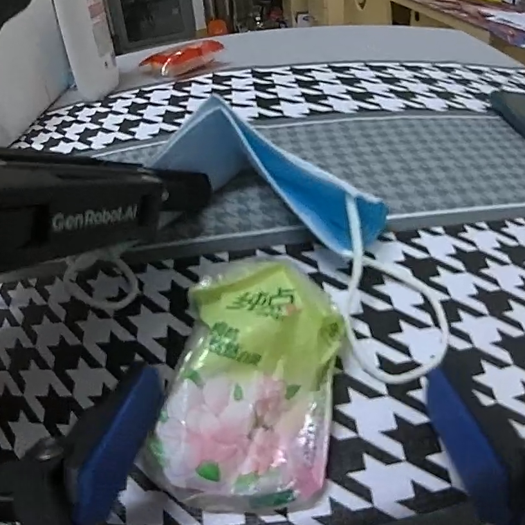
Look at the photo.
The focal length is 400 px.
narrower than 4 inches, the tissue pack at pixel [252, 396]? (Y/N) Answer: Y
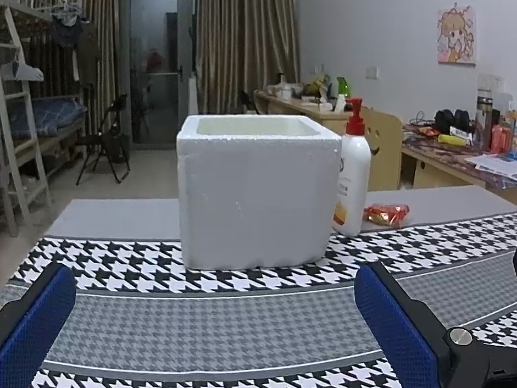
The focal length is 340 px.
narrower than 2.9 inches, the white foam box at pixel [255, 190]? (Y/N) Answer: N
